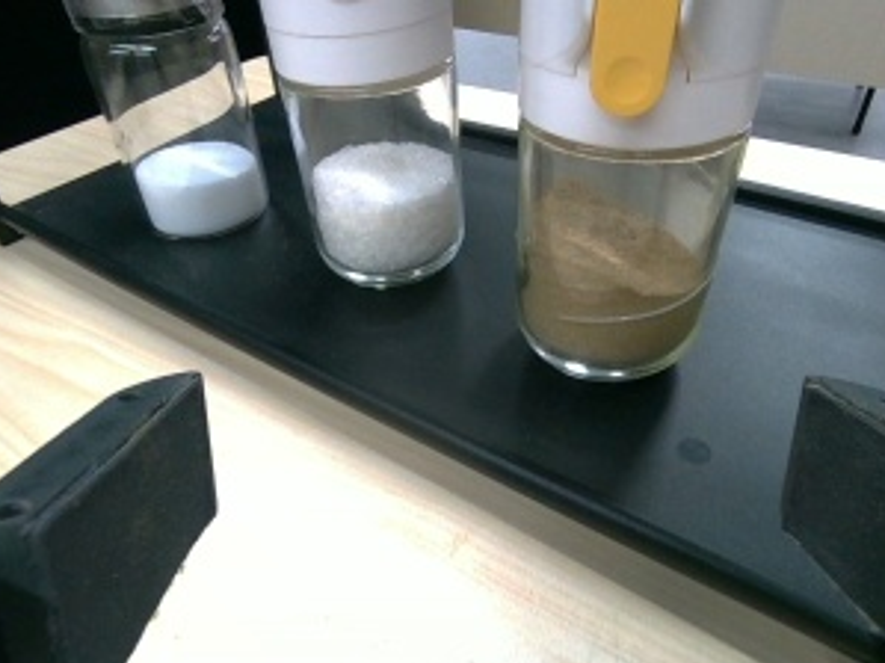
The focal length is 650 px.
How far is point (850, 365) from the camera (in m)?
0.208
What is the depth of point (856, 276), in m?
0.244
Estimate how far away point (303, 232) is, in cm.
29.3
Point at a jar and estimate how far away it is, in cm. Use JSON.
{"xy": [158, 42], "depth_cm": 23.6}
